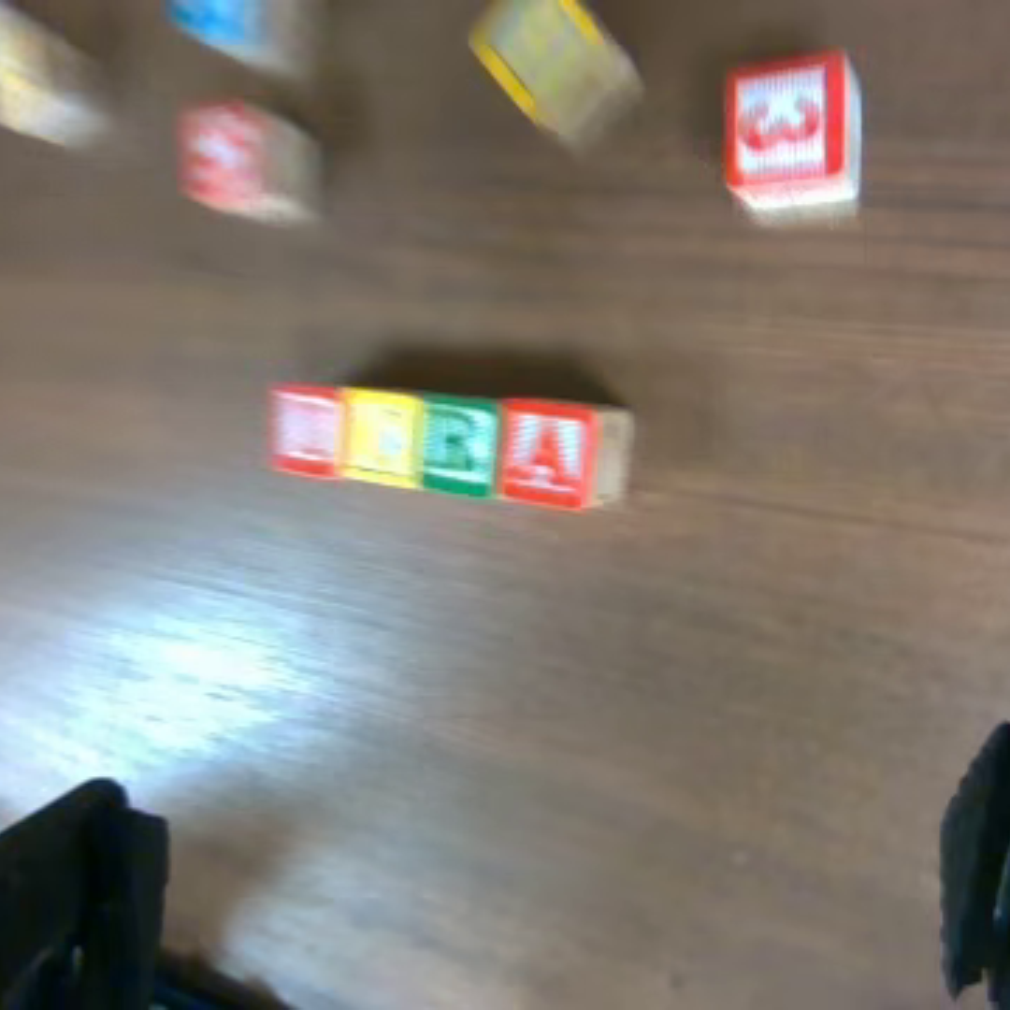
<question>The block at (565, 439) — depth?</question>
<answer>Approximately 270 mm.</answer>
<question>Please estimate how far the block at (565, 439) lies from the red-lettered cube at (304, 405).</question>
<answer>Somewhere around 99 mm.</answer>
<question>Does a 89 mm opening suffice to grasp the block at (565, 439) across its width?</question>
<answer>yes</answer>
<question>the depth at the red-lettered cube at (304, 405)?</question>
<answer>Roughly 315 mm.</answer>
